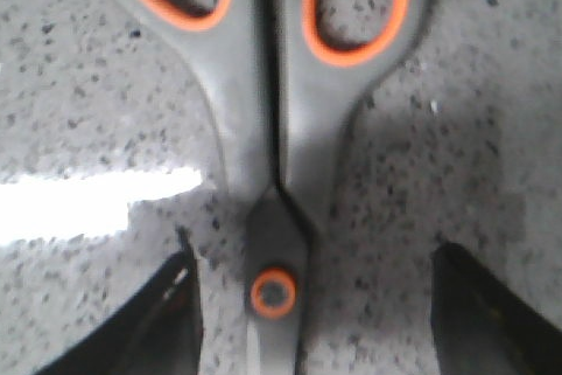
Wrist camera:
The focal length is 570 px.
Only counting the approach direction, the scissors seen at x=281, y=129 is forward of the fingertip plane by 2.5 cm.
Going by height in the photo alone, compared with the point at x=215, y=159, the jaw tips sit lower.
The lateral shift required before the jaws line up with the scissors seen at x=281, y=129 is 0.8 cm left.
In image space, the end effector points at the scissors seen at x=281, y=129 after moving up.
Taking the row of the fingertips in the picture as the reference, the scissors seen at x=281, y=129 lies above it.
